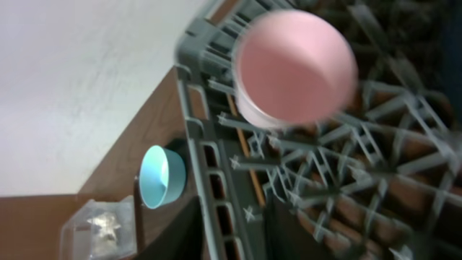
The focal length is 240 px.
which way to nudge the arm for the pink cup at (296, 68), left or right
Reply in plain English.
With the gripper as reference, the pink cup at (296, 68) sits to the right.

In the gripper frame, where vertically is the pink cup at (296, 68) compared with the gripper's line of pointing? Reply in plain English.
From the hand camera's perspective, the pink cup at (296, 68) is offset from the gripper centerline by 4.2 centimetres up.

